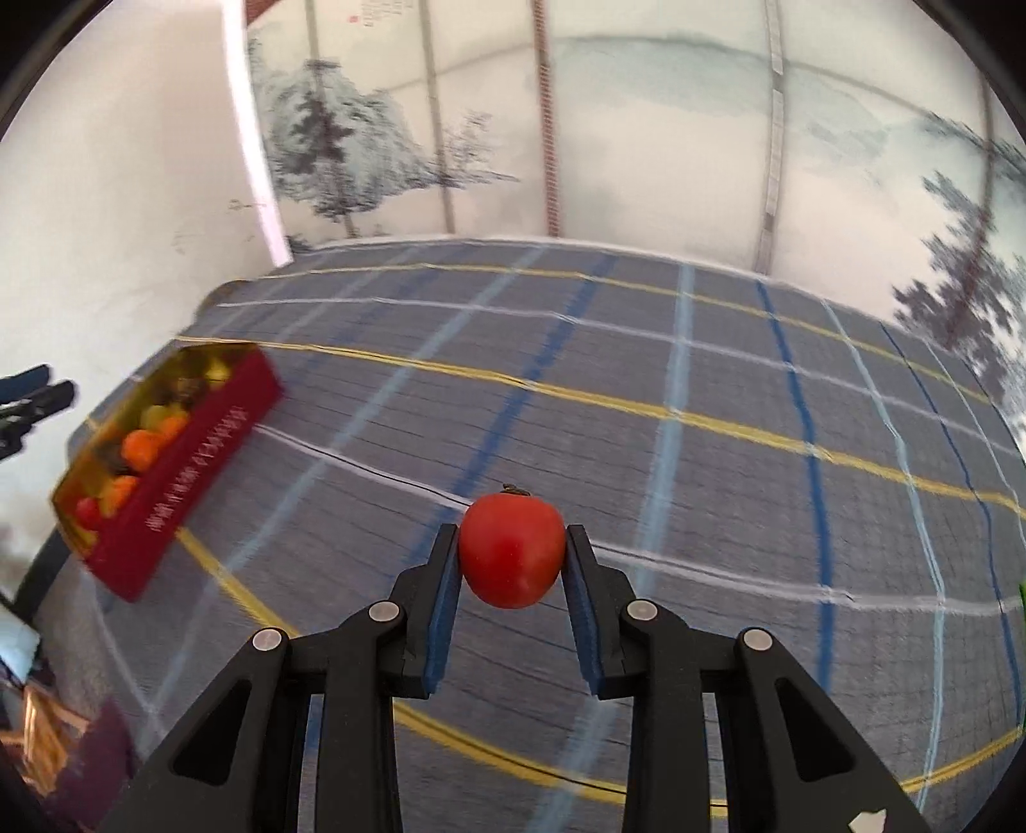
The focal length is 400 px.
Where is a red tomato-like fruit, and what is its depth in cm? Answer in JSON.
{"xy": [511, 533], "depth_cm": 10.4}
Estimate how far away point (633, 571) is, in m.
0.174
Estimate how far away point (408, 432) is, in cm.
25.8
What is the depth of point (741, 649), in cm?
6.1
